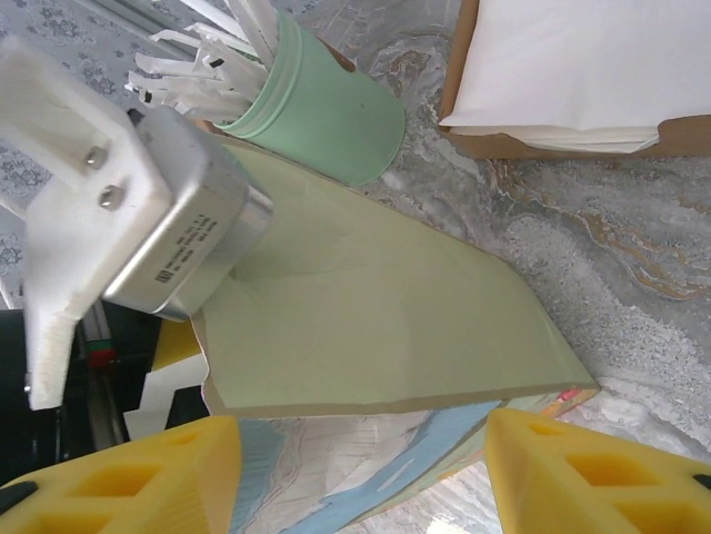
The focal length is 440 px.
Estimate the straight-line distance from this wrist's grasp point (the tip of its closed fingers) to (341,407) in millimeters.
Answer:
21

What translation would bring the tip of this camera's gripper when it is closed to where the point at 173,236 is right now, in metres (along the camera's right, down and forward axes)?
(-0.041, -0.042, 0.002)

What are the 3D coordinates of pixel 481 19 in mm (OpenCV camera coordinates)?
(98, -195, 339)

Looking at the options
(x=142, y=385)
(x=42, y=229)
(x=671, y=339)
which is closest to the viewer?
(x=42, y=229)

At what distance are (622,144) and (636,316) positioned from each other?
0.351 feet

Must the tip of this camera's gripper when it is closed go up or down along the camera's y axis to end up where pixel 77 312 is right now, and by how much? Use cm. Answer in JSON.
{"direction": "up", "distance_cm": 2.5}

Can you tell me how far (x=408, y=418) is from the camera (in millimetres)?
129

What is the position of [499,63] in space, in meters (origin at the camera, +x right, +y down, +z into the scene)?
(0.106, -0.151, 0.321)

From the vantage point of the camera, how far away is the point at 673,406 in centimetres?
25.0

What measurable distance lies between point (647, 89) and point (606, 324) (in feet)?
0.473

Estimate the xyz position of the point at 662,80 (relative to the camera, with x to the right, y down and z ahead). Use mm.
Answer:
(174, -107, 245)

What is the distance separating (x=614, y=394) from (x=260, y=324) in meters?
0.250

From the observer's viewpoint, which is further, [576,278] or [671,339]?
[576,278]

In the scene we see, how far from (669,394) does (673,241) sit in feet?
0.301

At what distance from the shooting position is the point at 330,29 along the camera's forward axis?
0.552m

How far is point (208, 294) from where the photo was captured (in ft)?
0.364

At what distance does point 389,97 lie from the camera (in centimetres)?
42.6

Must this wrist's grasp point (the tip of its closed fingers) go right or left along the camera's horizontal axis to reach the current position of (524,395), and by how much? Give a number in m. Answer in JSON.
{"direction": "right", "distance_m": 0.068}

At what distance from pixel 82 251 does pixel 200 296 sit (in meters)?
0.028

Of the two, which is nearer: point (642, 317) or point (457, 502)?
point (642, 317)

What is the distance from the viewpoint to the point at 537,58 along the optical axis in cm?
30.1

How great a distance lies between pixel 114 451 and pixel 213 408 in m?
0.021

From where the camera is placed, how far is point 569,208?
311 mm

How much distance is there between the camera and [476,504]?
31.7cm

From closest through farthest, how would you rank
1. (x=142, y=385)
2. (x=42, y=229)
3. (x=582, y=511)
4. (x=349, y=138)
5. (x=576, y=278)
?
(x=582, y=511) → (x=42, y=229) → (x=142, y=385) → (x=576, y=278) → (x=349, y=138)

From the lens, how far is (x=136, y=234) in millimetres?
92

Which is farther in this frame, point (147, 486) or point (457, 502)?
point (457, 502)
